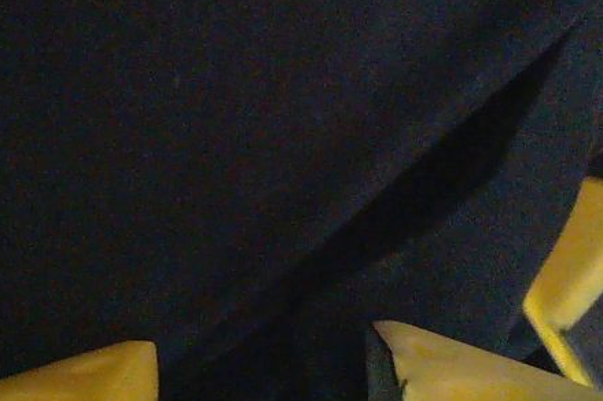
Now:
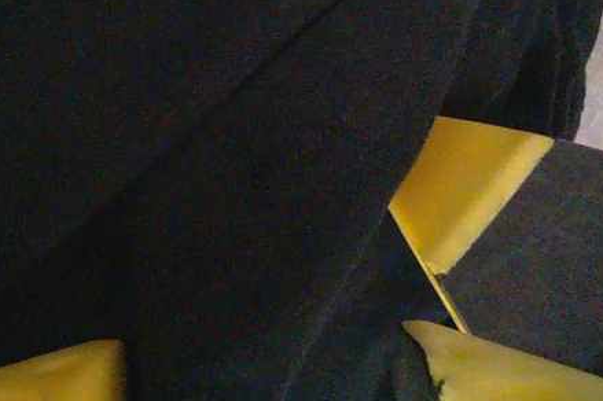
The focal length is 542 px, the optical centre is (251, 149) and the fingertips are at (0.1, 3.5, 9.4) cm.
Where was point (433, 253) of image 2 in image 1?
[558, 306]
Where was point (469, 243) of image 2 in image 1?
[592, 299]
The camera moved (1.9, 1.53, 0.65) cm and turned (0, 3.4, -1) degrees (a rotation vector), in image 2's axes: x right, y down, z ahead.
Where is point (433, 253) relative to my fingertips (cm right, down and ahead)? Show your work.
Same point in image 1: (558, 306)
Lens distortion: small
With the camera's turn undone = (558, 306) rotated by (0, -3.4, 1) degrees = (514, 306)
Shift in x = 514 - 433 = 81 px
Pixels from centre = 514 - 251 = 263 px
Depth = (focal length × move right - pixels from centre × move ahead) / shift = (542 × 1.9 - 263 × 0.65) / 81 = (1029.8 - 170.95) / 81 = 858.85 / 81 = 10.6 cm
Right of the camera = (x - centre x) × depth / focal length = (433 - 251) × 10.6 / 542 = 3.6 cm
Down from the camera = (y - centre y) × depth / focal length = (253 - 149) × 10.6 / 542 = 2.0 cm
From the fingertips = (right, down, depth) - fingertips = (3.6, 2.0, 10.6) - (0.1, 3.5, 9.4) = (3.5, -1.5, 1.2) cm
If I closed now, would that point be between the fingertips? no
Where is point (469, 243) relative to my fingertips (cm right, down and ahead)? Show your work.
Same point in image 1: (592, 299)
Lens distortion: small
With the camera's turn undone = (592, 299) rotated by (0, -3.4, 1) degrees = (546, 299)
Shift in x = 546 - 469 = 77 px
Pixels from centre = 546 - 251 = 295 px
Depth = (focal length × move right - pixels from centre × move ahead) / shift = (542 × 1.9 - 295 × 0.65) / 77 = (1029.8 - 191.75) / 77 = 838.05 / 77 = 10.9 cm
Right of the camera = (x - centre x) × depth / focal length = (469 - 251) × 10.9 / 542 = 4.4 cm
Down from the camera = (y - centre y) × depth / focal length = (243 - 149) × 10.9 / 542 = 1.9 cm
From the fingertips = (right, down, depth) - fingertips = (4.4, 1.9, 10.9) - (0.1, 3.5, 9.4) = (4.3, -1.6, 1.5) cm
If I closed now, would that point be between the fingertips? no
